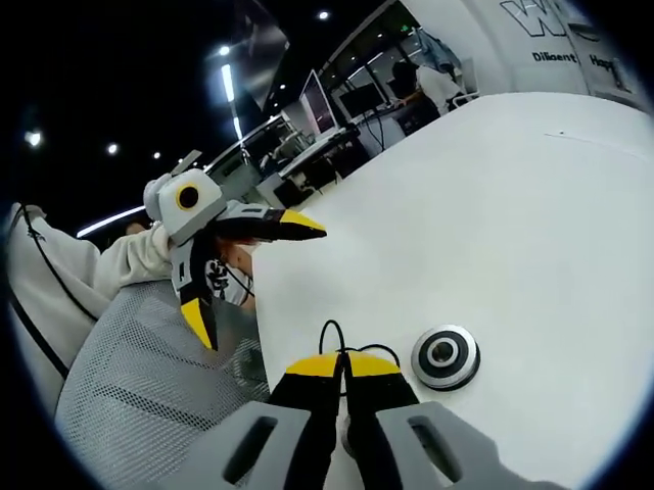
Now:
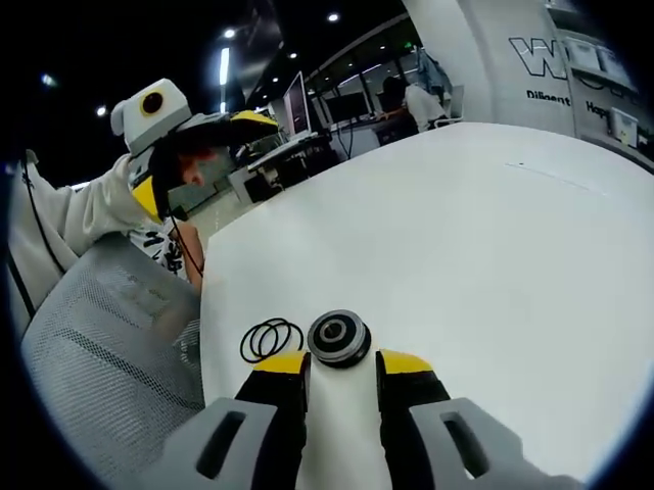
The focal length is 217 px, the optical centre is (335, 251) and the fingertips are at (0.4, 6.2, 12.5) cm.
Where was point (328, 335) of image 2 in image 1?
[437, 357]
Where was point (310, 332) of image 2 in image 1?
[412, 353]
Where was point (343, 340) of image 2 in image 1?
[455, 363]
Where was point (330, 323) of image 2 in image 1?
[438, 342]
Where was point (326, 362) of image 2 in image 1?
[434, 387]
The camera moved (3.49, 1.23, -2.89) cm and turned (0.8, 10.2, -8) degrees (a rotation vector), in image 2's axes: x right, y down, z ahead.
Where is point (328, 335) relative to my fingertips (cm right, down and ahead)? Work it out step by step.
In image 1: (437, 357)
Lens distortion: too large to triangulate
Estimated depth: about 14.1 cm
Right of the camera: about -0.5 cm
Down from the camera: about 5.8 cm
Offset = (right, down, depth) - fingertips = (-0.5, 5.8, 14.1) - (0.4, 6.2, 12.5) = (-0.9, -0.4, 1.6) cm
Between the fingers? no
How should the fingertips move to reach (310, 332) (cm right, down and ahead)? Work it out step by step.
In image 1: (412, 353)
Lens distortion: too large to triangulate
Estimated depth: about 15.0 cm
Right of the camera: about -1.9 cm
Down from the camera: about 5.9 cm
Offset = (right, down, depth) - fingertips = (-1.9, 5.9, 15.0) - (0.4, 6.2, 12.5) = (-2.3, -0.3, 2.5) cm
Between the fingers? no
